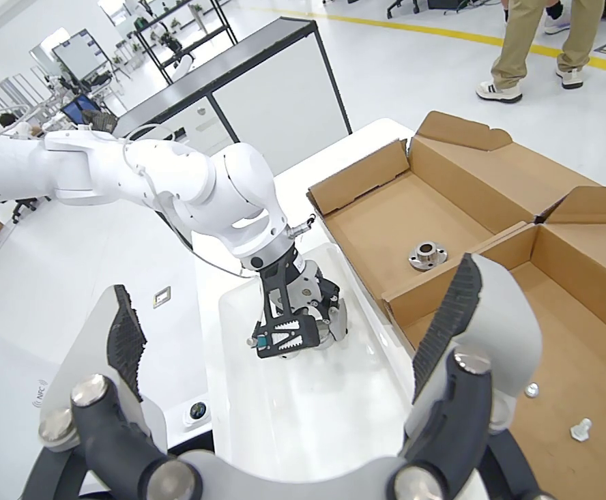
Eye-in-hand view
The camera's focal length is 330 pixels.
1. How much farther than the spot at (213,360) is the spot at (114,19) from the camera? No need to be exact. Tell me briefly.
I'd say 439 cm.
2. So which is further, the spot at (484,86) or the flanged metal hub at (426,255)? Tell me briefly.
The spot at (484,86), I'd say.
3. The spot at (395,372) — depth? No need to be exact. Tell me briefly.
The camera is 41 cm from the spot at (395,372).
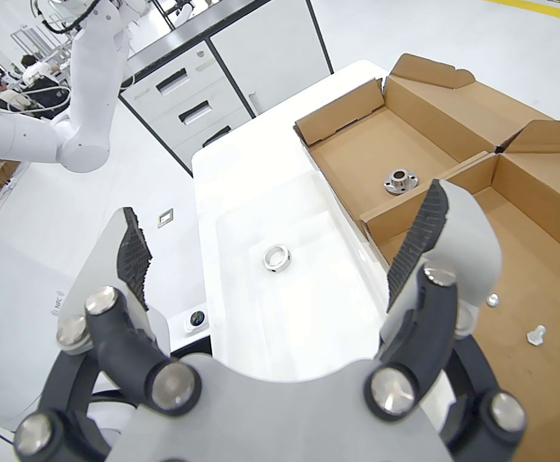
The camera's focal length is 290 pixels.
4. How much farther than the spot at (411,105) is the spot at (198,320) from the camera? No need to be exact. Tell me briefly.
I'd say 37 cm.
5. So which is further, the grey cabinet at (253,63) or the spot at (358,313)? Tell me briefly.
The grey cabinet at (253,63), I'd say.
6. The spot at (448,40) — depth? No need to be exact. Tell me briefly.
The camera is 172 cm from the spot at (448,40).
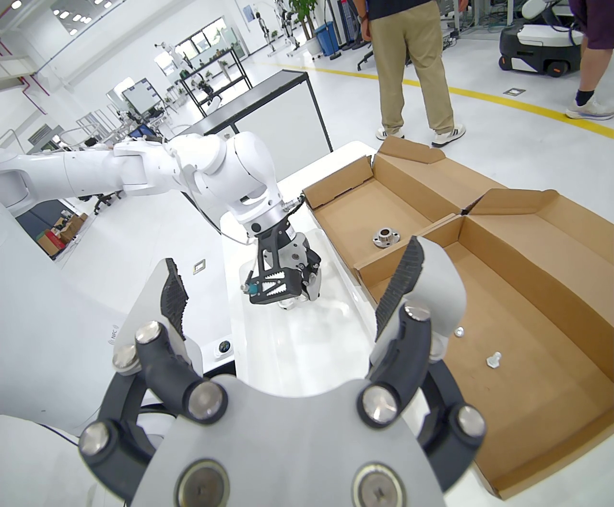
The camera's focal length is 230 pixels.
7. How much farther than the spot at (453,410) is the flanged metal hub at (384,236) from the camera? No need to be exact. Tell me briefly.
I'd say 43 cm.
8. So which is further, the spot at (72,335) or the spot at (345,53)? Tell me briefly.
The spot at (345,53), I'd say.
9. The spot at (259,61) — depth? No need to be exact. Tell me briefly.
The camera is 506 cm from the spot at (259,61).
